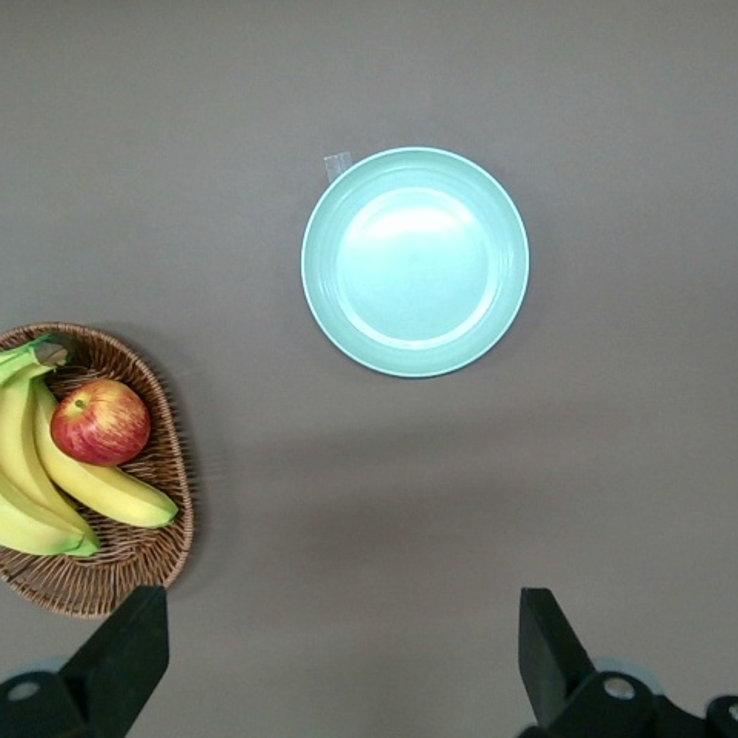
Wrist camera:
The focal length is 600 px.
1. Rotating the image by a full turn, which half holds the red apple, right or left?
left
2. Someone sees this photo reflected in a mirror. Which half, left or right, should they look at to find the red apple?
right
